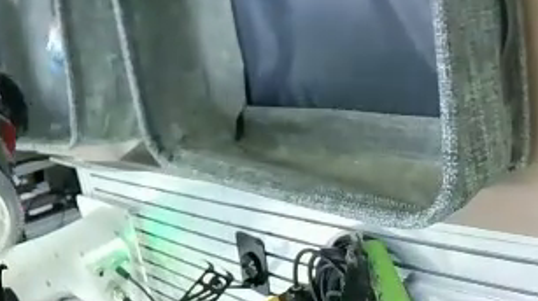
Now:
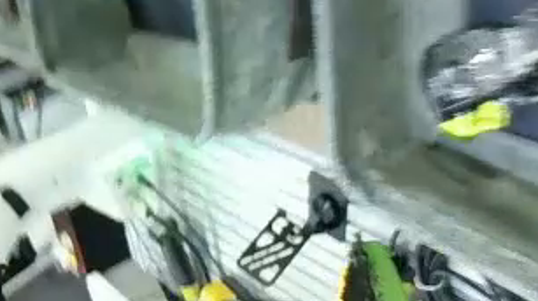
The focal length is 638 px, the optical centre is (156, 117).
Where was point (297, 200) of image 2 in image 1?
[231, 263]
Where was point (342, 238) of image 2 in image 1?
[266, 292]
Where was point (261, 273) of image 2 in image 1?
out of view
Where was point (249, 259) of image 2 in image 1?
out of view
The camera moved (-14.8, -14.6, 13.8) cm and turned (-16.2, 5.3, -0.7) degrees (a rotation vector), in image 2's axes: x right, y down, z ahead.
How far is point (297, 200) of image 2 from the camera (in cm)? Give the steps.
Same point in image 1: (231, 263)
Lens distortion: small
With the camera's turn undone = (231, 263) rotated by (16.2, -5.3, 0.7) degrees = (170, 80)
Disparity in x = 170 - 297 = -127 px
Pixels from centre = 170 - 156 = 14 px
Depth = (focal length * move right - pixels from centre * move ahead) / disparity = (638 * (-14.8) - 14 * 13.8) / (-127) = (-9442.4 - 193.2) / (-127) = -9635.6 / (-127) = 75.9 cm
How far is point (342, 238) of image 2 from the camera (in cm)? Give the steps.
Same point in image 1: (266, 292)
Lens distortion: too large to triangulate
Estimated depth ~ 71.3 cm
